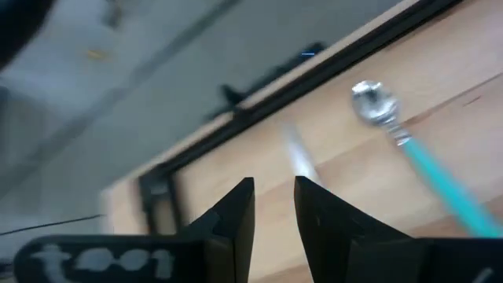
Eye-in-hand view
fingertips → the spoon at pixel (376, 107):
9.6 inches.
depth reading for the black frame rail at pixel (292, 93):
13.8 inches.
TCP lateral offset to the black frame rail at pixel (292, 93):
1.7 inches to the right.
